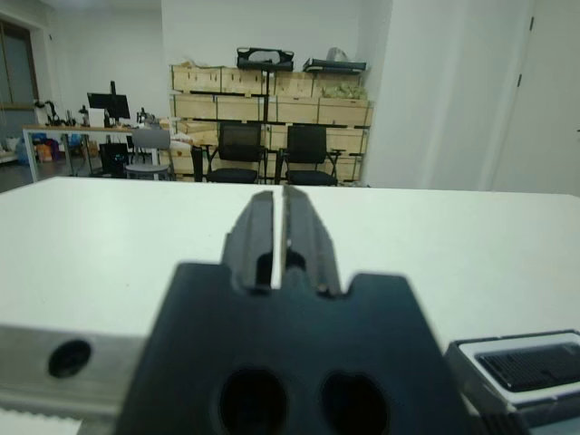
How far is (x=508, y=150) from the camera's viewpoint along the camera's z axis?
2241mm

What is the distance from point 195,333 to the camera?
0.047m

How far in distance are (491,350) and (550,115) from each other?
260.3 cm

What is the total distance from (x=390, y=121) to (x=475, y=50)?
831 millimetres

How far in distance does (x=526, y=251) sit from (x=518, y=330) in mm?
213

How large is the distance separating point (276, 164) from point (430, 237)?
2456 mm

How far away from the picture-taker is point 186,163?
9.487 feet

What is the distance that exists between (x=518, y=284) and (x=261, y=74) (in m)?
2.986

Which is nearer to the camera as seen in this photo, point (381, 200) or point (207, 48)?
point (381, 200)

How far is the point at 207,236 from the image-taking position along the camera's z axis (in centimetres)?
37.7

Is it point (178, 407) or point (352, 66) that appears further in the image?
point (352, 66)

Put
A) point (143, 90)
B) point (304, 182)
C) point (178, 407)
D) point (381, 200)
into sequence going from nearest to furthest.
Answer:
point (178, 407)
point (381, 200)
point (304, 182)
point (143, 90)

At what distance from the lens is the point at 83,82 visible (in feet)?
13.338

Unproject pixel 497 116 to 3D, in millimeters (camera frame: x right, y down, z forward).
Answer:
(1934, -892, 2292)

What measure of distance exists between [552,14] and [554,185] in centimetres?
125.2

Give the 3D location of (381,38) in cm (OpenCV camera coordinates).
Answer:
(95.3, -159.8, 235.4)

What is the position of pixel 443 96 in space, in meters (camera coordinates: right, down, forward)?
(1.496, -1.083, 2.351)

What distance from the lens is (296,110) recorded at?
111.61 inches

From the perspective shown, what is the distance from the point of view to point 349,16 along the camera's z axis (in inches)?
109.22

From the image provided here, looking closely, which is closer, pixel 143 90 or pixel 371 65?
pixel 371 65

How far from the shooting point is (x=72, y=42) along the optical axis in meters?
3.930

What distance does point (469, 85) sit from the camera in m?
2.263

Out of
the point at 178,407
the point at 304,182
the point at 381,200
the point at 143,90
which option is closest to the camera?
the point at 178,407
